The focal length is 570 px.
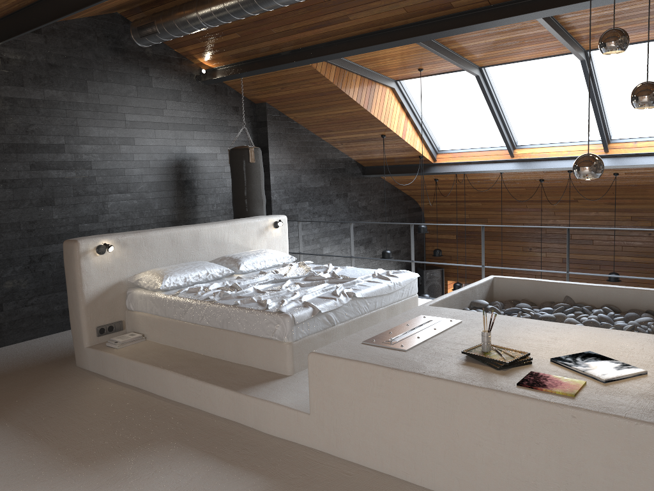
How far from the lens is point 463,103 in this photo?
8298mm

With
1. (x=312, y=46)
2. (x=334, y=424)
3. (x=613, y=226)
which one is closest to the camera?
(x=334, y=424)

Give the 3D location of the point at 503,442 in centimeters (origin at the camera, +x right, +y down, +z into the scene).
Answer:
(79, 88, 253)

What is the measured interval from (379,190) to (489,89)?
3326 mm

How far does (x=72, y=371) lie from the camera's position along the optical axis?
4815mm

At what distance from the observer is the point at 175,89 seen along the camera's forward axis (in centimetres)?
716

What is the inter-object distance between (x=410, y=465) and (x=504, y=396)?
2.22 feet

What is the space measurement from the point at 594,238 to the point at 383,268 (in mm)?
3795

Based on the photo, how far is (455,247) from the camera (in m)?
11.7

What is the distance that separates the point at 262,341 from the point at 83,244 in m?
1.87

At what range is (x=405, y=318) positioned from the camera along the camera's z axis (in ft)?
12.6

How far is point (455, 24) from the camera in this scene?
5317mm

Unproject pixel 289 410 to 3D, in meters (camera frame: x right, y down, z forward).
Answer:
(-0.22, 0.99, 3.36)

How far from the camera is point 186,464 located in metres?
3.16

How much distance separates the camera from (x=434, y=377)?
107 inches

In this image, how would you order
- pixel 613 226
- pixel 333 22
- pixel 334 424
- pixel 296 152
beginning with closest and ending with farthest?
pixel 334 424, pixel 333 22, pixel 296 152, pixel 613 226

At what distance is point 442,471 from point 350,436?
55 cm

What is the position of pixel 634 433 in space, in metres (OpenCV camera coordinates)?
(1.19, 0.73, 2.19)

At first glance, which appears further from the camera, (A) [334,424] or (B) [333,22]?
(B) [333,22]

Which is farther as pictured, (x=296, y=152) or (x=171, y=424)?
(x=296, y=152)

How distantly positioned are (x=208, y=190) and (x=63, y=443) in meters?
4.62

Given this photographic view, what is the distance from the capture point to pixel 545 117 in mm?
7933
